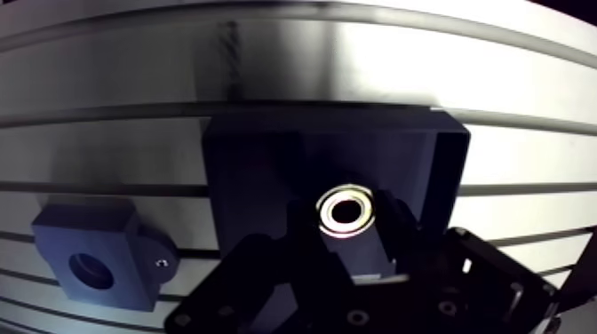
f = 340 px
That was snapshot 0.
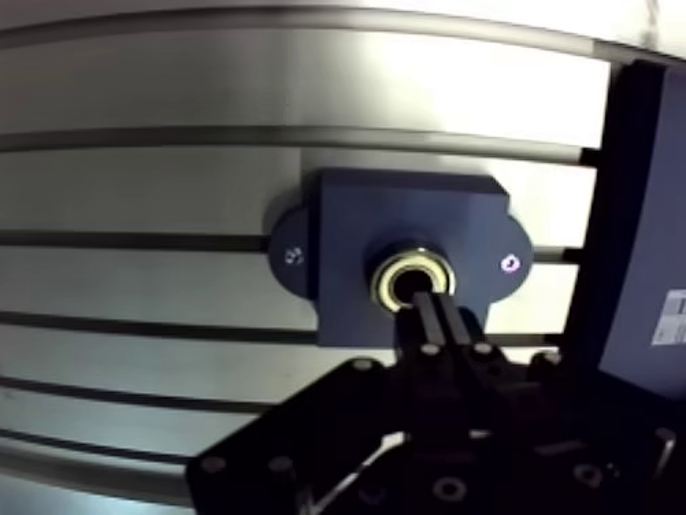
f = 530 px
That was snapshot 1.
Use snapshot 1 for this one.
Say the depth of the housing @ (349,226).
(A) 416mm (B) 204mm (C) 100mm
(B)
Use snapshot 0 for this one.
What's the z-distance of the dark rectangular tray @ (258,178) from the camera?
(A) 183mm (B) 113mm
(A)
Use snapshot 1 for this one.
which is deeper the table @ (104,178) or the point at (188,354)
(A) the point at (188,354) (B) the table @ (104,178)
(A)
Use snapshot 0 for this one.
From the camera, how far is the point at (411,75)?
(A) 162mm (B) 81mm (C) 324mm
(A)
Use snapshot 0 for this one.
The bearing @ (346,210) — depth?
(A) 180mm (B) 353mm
(A)
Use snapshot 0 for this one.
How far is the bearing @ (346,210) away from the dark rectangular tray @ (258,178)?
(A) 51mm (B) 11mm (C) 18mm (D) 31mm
(A)
